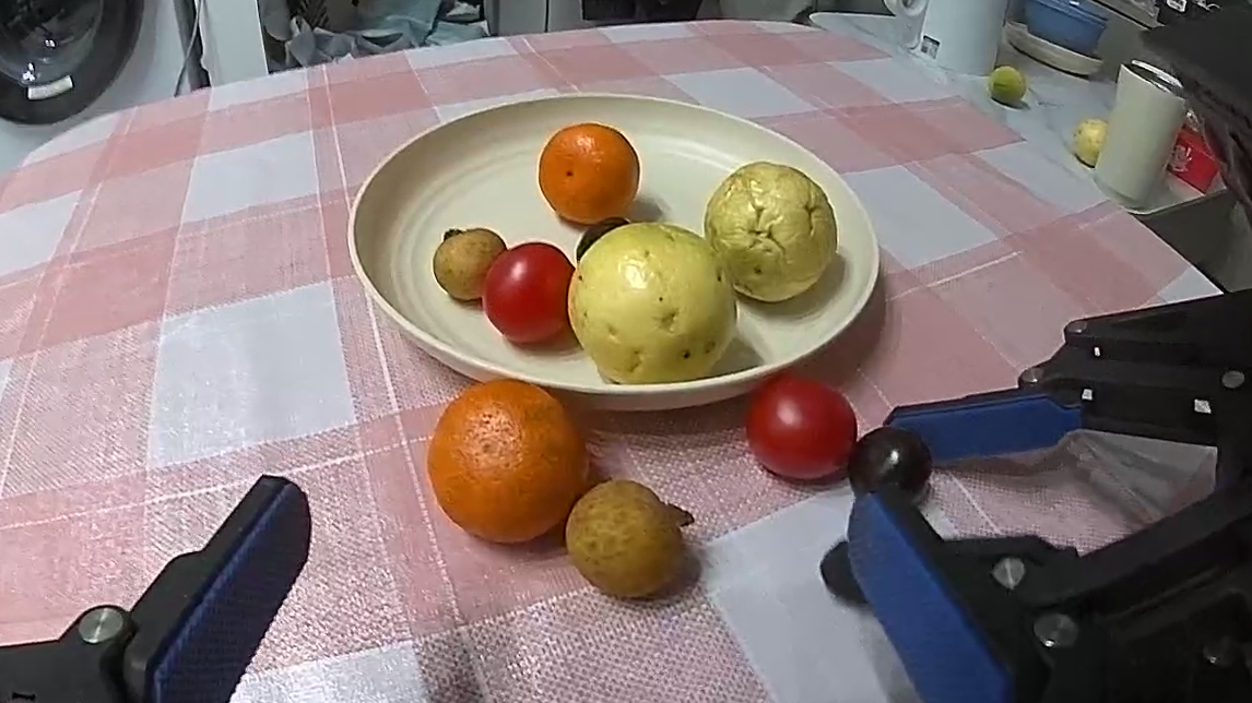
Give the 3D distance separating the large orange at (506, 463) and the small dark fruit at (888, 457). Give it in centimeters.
10.3 cm
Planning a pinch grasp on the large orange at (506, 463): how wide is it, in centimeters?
3.9 cm
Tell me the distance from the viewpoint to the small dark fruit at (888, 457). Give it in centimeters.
16.7 cm
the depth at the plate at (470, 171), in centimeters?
30.3 cm
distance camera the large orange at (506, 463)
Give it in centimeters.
15.3 cm
